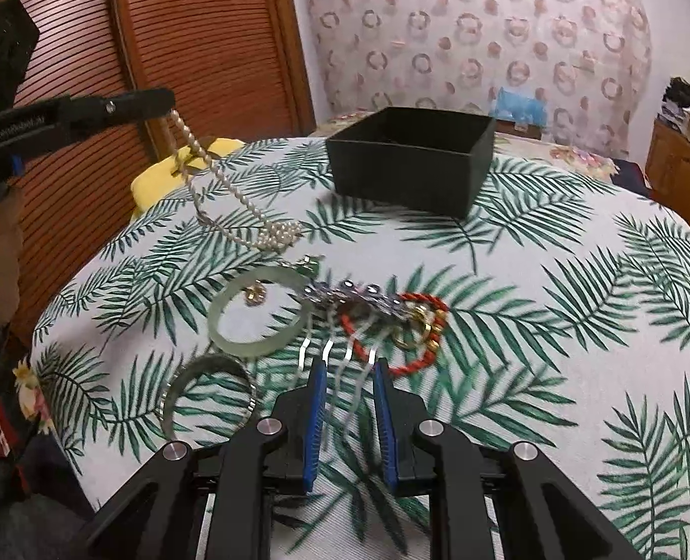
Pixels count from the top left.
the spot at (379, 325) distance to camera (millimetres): 172
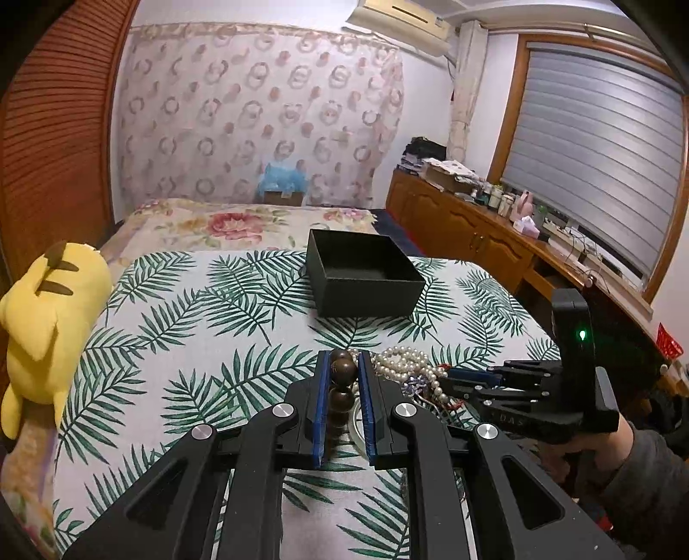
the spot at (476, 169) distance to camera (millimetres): 1826
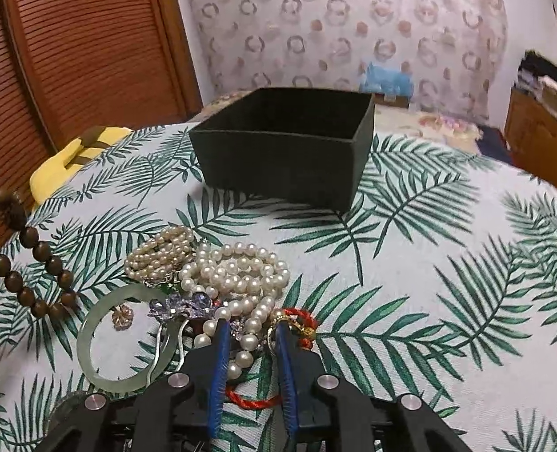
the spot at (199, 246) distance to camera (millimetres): 169
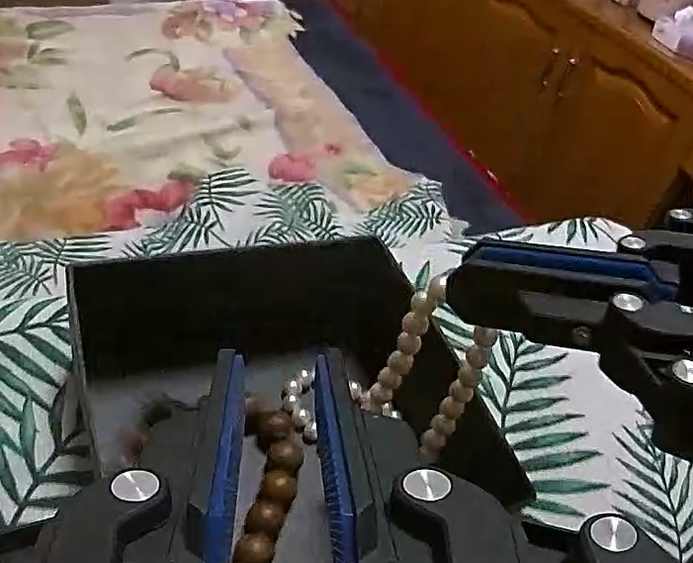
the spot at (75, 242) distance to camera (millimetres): 634
